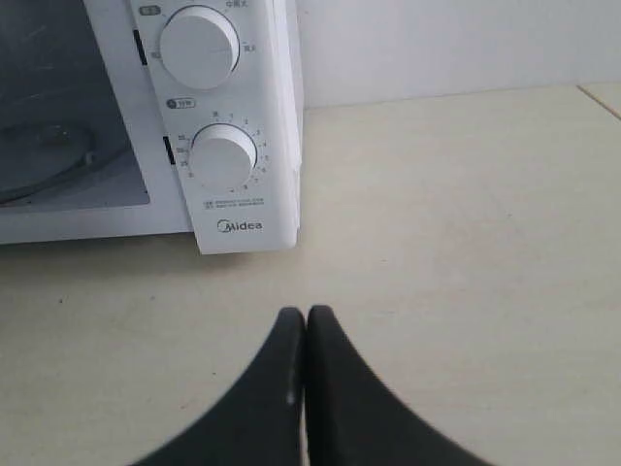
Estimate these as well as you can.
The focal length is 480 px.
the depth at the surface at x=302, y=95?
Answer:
around 60.6 cm
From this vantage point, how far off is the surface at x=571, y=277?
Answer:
around 35.6 cm
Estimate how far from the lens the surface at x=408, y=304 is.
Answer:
around 34.8 cm
